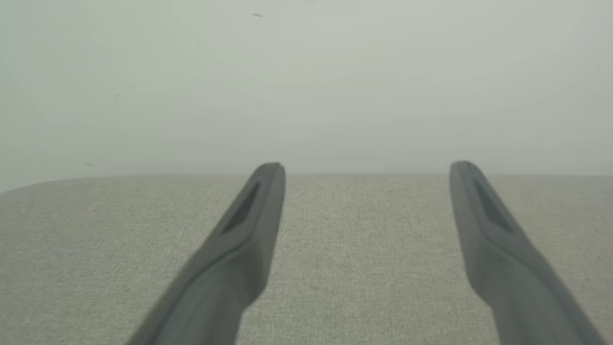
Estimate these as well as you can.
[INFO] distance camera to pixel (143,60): 626mm
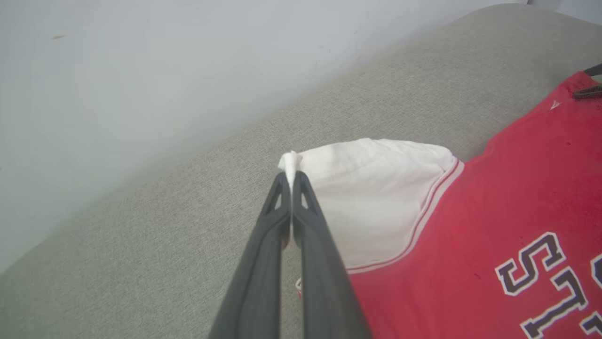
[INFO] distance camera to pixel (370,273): 195mm
